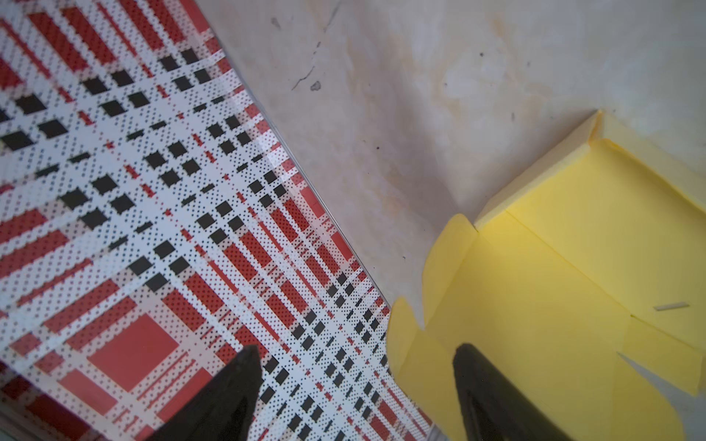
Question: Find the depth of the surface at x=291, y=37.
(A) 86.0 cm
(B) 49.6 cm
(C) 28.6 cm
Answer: (C)

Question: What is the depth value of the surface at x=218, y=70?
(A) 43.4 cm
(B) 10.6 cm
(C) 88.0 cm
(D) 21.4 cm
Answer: (A)

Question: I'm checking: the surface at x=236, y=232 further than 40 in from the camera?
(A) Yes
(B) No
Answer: (B)

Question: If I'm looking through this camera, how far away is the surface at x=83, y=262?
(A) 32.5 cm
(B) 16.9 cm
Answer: (A)

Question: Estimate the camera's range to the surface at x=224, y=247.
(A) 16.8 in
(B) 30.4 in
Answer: (A)

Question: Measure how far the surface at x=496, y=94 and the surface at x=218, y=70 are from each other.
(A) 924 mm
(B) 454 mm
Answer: (B)

